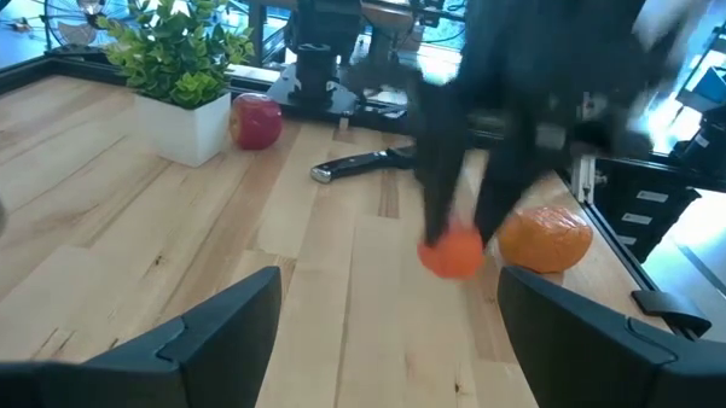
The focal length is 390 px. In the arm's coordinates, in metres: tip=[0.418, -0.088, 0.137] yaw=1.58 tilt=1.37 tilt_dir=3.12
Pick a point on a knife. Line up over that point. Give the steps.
Knife: pixel (361, 163)
Spot straight below the gripper: below the image
Gap right in the image ≈ 0.008 m
Gap up in the image ≈ 0.335 m
Image right, in the arm's axes = (cos(yaw), sin(yaw)) = (cos(1.58), sin(1.58)) = (-0.009, 1.000)
Image up, in the arm's axes = (-sin(yaw), cos(yaw)) = (-1.000, -0.009)
Move = gap right · image right + gap up · image up = 0.008 · (-0.009, 1.000) + 0.335 · (-1.000, -0.009) = (-0.335, 0.005) m
New position = tip + move = (0.418, -0.088) + (-0.335, 0.005) = (0.083, -0.083) m
Length of the move = √((-0.335)² + 0.005²) = 0.335 m
Lined up already (within 0.02 m)? 0.335 ≥ 0.02, so no
